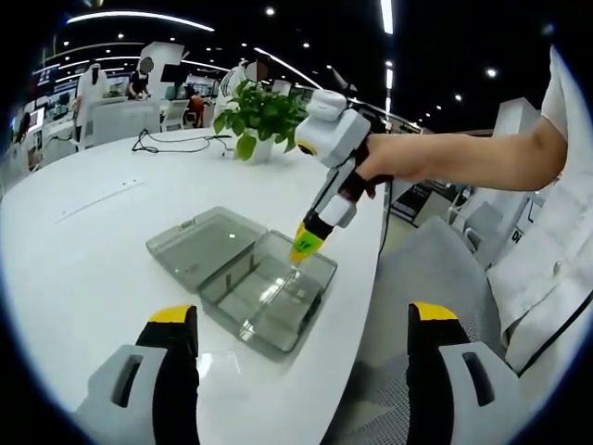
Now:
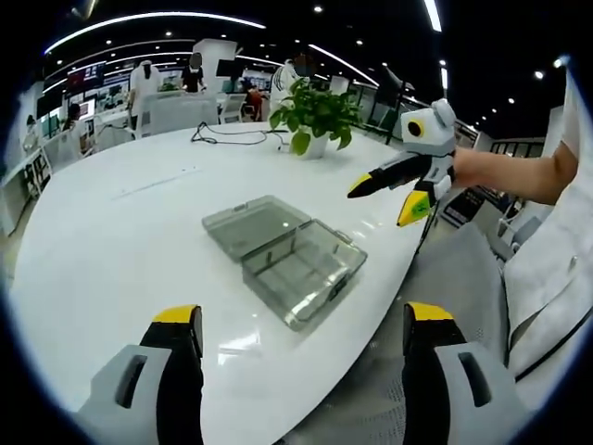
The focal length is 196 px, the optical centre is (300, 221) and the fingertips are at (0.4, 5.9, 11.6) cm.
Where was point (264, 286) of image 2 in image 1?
[229, 316]
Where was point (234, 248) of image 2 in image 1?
[187, 274]
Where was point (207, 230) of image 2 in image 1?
[153, 254]
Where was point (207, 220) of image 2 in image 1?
[152, 242]
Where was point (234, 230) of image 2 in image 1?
[184, 251]
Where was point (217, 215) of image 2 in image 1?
[163, 235]
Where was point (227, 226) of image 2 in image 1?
[175, 248]
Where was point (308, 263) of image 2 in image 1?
[272, 281]
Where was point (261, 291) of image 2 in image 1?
[227, 322]
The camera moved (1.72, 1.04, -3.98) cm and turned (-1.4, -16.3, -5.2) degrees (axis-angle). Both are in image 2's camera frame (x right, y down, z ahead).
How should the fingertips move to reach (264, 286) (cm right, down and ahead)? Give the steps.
Match in image 1: (229, 316)
Lens distortion: too large to triangulate
Depth ≈ 22.0 cm
Right of the camera ≈ -4.2 cm
Down from the camera ≈ 7.6 cm
From the fingertips = (right, down, depth) - fingertips = (-4.2, 7.6, 22.0) - (0.4, 5.9, 11.6) = (-4.6, 1.7, 10.4) cm
Between the fingers? no
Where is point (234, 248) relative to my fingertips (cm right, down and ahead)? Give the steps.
Match in image 1: (187, 274)
Lens distortion: too large to triangulate
Depth ≈ 27.2 cm
Right of the camera ≈ -9.6 cm
Down from the camera ≈ 4.0 cm
From the fingertips = (right, down, depth) - fingertips = (-9.6, 4.0, 27.2) - (0.4, 5.9, 11.6) = (-10.0, -1.9, 15.6) cm
Between the fingers? no
